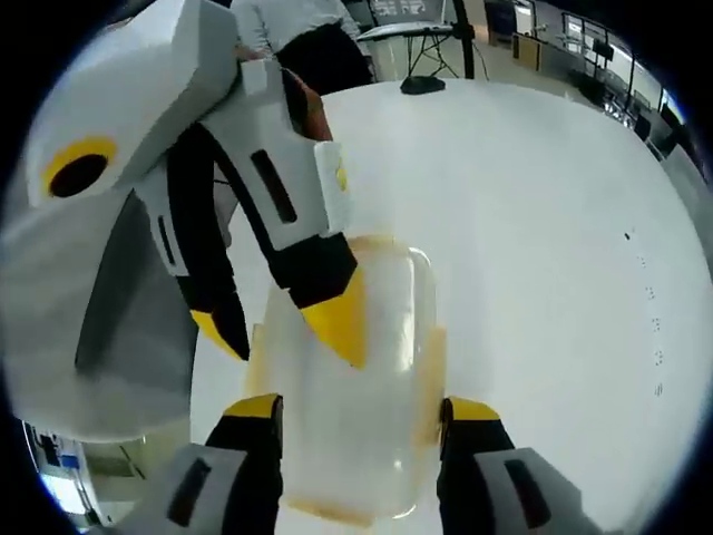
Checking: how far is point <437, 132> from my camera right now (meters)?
0.291 meters.

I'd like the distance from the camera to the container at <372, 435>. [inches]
6.1 inches.

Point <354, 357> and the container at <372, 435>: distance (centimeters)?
9.6 centimeters.

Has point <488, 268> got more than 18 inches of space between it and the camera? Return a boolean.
False

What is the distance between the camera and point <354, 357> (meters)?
0.109 meters.

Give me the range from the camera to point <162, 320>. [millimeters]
247 millimeters.

